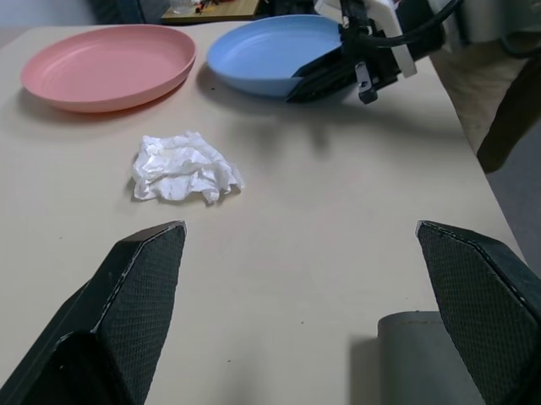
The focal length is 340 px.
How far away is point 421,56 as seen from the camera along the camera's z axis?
267mm

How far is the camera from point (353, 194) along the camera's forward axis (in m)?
0.255

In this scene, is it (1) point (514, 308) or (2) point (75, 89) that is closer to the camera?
(1) point (514, 308)

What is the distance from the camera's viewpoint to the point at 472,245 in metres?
0.075

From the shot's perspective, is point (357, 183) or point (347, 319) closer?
point (347, 319)

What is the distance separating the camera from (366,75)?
0.893 ft

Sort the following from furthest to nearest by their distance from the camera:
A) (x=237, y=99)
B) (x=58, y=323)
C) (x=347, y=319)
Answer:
(x=237, y=99) → (x=347, y=319) → (x=58, y=323)

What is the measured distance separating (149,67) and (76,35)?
12.2 centimetres

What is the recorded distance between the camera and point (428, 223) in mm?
98

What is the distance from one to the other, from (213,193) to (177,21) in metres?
1.002

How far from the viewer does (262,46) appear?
43.1 centimetres

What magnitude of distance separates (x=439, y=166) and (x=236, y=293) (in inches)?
7.70

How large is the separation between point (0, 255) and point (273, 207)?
0.197 metres

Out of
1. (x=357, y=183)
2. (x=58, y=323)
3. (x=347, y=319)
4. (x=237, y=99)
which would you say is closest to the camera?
(x=58, y=323)

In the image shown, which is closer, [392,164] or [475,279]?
[475,279]

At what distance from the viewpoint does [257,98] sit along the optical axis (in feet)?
1.173

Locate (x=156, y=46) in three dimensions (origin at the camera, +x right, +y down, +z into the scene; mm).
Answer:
(-152, -211, 444)

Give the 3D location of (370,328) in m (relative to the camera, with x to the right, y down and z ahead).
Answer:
(0.056, 0.070, 0.186)

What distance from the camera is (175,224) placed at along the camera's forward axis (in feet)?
0.318

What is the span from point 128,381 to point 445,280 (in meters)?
0.078

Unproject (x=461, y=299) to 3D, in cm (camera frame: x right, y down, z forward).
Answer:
(4.5, 2.3, 7.8)

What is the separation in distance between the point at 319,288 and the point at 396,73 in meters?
0.193

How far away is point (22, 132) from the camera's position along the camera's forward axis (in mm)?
337
